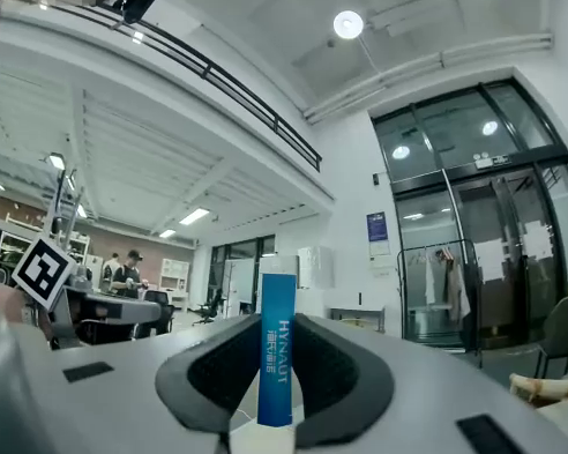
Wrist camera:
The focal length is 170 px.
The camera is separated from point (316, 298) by 2.3 metres.
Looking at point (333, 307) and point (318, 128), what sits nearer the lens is point (333, 307).
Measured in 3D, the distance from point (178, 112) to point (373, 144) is 3.0 metres.
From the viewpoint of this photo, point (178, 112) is 1.2 metres away.
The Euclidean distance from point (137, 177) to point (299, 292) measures 3.2 metres.
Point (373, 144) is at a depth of 2.8 metres.
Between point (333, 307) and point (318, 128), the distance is 3.8 metres.
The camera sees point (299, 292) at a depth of 2.5 metres.
